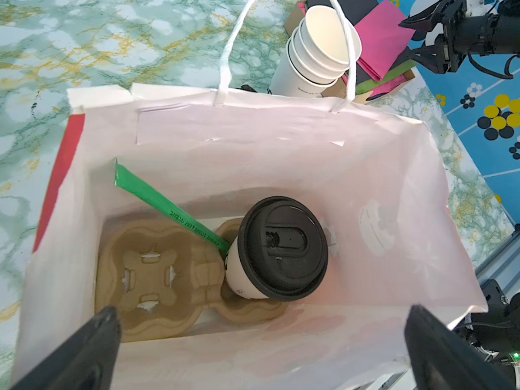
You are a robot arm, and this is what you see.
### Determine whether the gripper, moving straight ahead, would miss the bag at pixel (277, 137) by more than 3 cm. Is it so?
nope

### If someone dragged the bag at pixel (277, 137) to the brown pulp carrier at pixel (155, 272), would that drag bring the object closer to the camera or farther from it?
farther

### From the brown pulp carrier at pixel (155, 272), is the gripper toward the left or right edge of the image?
right

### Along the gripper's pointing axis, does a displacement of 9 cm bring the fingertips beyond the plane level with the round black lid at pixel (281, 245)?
nope

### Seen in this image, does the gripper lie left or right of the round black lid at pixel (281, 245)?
left

